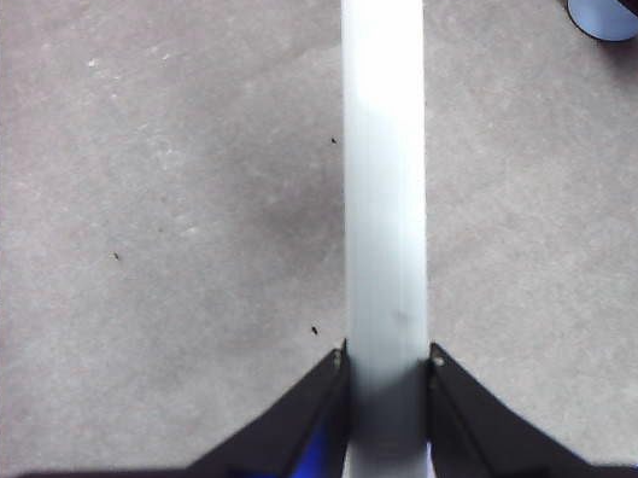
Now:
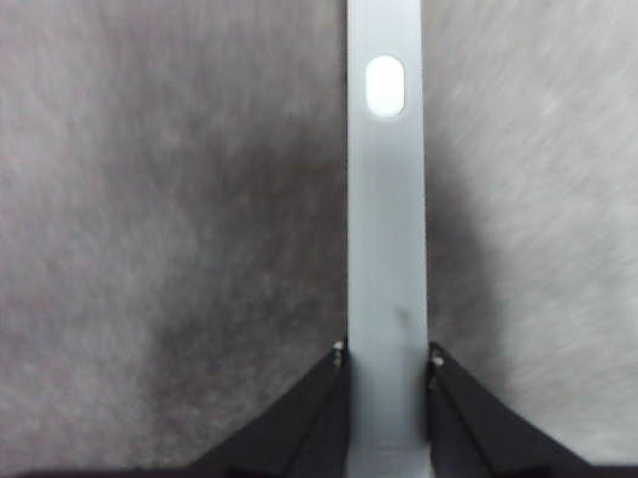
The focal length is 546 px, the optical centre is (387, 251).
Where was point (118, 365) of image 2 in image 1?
[289, 294]
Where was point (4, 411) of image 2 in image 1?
[255, 324]
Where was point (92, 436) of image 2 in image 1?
[291, 322]
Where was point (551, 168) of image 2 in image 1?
[440, 145]
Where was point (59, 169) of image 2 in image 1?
[233, 229]
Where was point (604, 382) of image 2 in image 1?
[494, 231]
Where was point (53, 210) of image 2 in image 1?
[238, 246]
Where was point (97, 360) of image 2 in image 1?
[280, 295]
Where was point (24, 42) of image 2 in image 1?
[194, 184]
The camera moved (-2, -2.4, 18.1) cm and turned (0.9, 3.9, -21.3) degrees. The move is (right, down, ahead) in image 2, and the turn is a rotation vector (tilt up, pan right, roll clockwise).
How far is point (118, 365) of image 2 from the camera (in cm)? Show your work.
Match in image 1: (289, 294)
Lens distortion: small
Corrected for the turn = (289, 294) rotated by (-0.9, -3.9, 21.3) degrees = (240, 257)
Parallax in x = 240 - 118 = 122 px
Pixels from centre = 240 - 387 = -147 px
Depth = (focal length * move right - pixels from centre * move ahead) / parallax = (546 * (-2) - (-147) * 18.1) / 122 = (-1092 - (-2660.7)) / 122 = 1568.7 / 122 = 12.9 cm
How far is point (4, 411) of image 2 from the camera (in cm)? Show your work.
Match in image 1: (255, 324)
Lens distortion: small
Corrected for the turn = (255, 324) rotated by (-0.9, -3.9, 21.3) degrees = (196, 273)
Parallax in x = 196 - 4 = 192 px
Pixels from centre = 196 - 387 = -191 px
Depth = (focal length * move right - pixels from centre * move ahead) / parallax = (546 * (-2) - (-191) * 18.1) / 192 = (-1092 - (-3457.1)) / 192 = 2365.1 / 192 = 12.3 cm
